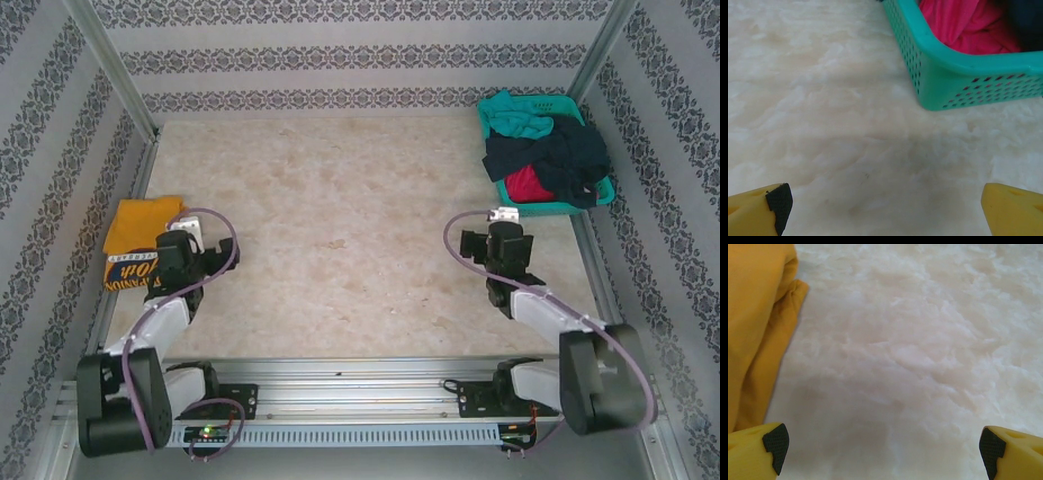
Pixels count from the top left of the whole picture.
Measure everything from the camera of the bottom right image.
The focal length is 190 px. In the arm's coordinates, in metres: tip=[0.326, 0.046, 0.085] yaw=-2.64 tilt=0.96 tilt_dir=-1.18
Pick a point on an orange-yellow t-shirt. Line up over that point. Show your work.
Orange-yellow t-shirt: at (755, 318)
Spot straight below the gripper: (870, 448)
Gap right in the picture ≈ -0.095 m
Gap up in the picture ≈ 0.083 m
Picture right, in the arm's axes = (cos(yaw), sin(yaw)) = (cos(-2.64), sin(-2.64)) = (-0.877, -0.481)
Picture up, in the arm's axes = (-sin(yaw), cos(yaw)) = (0.481, -0.877)
Move = gap right · picture right + gap up · picture up = -0.095 · (-0.877, -0.481) + 0.083 · (0.481, -0.877) = (0.123, -0.027) m
Target = tip + move = (0.326, 0.046) + (0.123, -0.027) = (0.449, 0.019) m
Distance to move = √(0.123² + (-0.027)²) = 0.126 m
Lined up before moving (within 0.02 m)? 0.126 ≥ 0.02, so no
